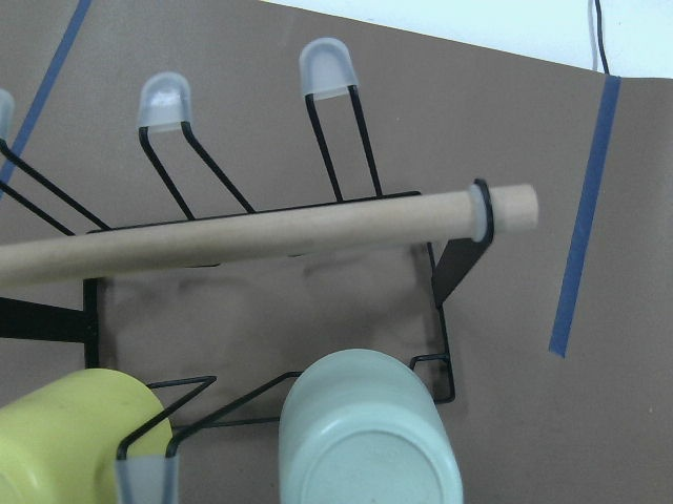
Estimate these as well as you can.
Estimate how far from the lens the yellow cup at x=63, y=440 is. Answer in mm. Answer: 173 millimetres
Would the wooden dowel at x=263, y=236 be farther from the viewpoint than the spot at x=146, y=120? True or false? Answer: false
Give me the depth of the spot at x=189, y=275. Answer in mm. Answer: 330 millimetres
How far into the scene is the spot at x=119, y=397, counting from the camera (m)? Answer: 0.217 metres
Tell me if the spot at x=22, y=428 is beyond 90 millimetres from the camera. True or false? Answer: true
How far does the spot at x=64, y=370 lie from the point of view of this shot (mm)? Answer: 325 millimetres
